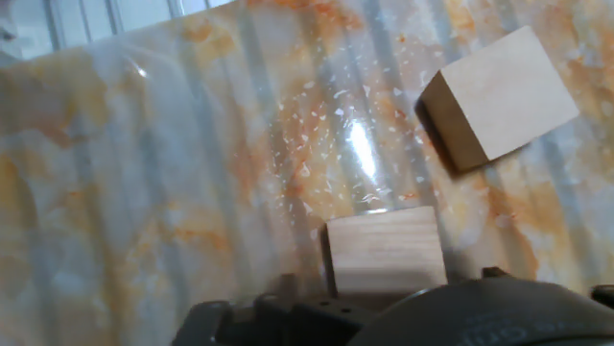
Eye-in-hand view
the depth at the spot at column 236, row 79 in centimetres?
31.1

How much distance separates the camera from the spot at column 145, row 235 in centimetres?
30.2

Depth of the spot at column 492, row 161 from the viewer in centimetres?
30.0

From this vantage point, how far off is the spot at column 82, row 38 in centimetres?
31.7

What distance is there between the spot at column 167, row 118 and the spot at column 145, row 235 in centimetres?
8.4

